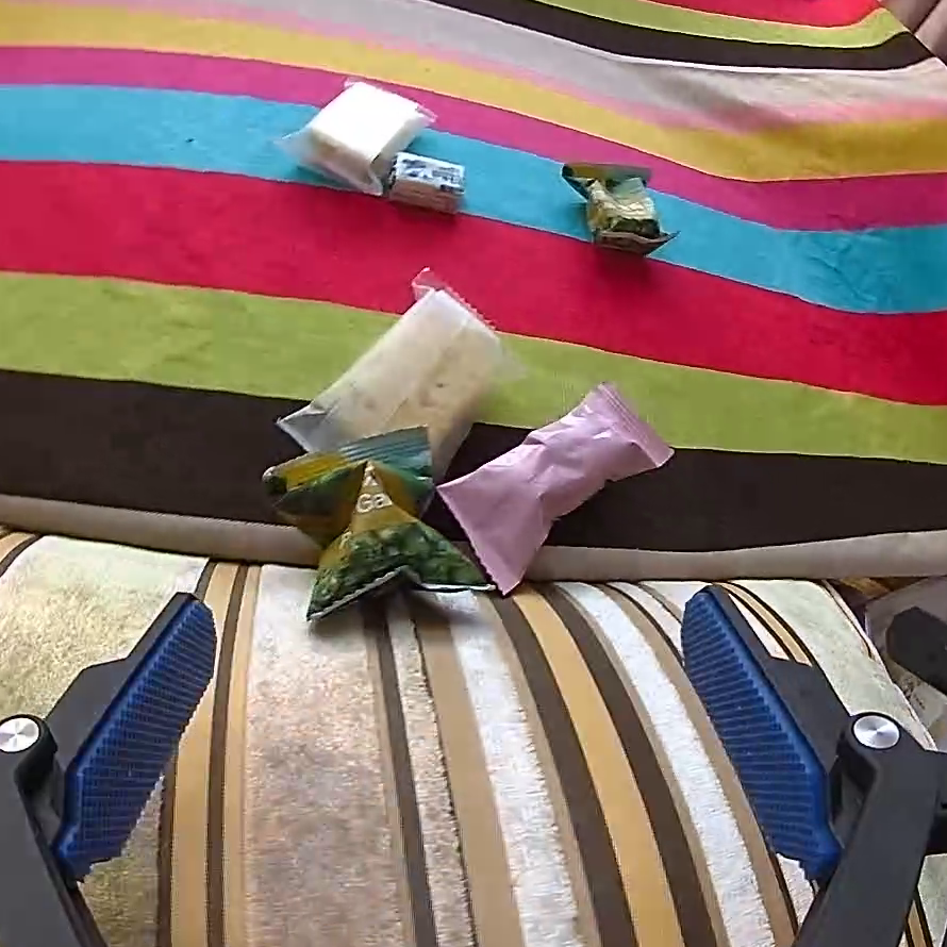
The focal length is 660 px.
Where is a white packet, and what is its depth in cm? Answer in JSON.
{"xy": [430, 367], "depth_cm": 21.0}
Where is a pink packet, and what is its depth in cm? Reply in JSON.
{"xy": [507, 502], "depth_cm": 19.7}
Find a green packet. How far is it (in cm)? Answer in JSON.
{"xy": [613, 189], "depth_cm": 32.1}
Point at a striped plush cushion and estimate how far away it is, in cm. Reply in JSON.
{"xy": [448, 848], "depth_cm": 10.8}
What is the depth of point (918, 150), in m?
0.375
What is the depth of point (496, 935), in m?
0.094
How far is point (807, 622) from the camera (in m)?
0.204
